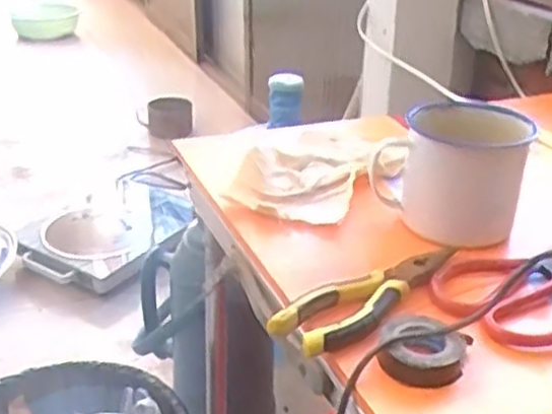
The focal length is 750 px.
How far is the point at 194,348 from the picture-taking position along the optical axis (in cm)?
103.1

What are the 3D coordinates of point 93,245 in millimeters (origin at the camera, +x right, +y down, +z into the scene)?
(-395, 83, 1627)

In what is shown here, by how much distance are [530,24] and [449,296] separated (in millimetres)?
660

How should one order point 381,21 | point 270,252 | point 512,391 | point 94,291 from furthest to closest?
point 94,291, point 381,21, point 270,252, point 512,391

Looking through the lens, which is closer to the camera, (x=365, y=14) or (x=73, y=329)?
(x=365, y=14)

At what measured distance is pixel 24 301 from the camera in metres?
1.479

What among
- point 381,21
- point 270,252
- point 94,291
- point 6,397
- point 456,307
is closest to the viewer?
point 456,307

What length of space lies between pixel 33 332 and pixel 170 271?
1.803 feet

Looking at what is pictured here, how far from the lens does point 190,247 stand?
1036mm

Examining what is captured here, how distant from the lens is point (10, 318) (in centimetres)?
146.8

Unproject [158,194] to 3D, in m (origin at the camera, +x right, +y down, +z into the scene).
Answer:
(-0.284, -0.031, 1.824)

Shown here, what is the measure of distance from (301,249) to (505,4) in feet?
2.009

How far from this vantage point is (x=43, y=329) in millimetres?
1480

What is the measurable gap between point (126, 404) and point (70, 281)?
595 millimetres

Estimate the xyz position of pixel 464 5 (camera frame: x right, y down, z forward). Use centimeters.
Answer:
(26.5, -28.3, 106.9)

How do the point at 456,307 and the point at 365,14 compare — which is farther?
the point at 365,14

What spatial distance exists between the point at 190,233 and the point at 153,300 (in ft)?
0.452

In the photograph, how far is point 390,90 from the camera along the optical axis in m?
1.175

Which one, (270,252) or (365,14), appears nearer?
(270,252)

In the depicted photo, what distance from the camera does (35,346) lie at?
1.486 m

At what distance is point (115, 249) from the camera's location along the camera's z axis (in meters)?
1.492

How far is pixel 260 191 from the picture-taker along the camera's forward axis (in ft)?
2.279

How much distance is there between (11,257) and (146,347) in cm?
57.1
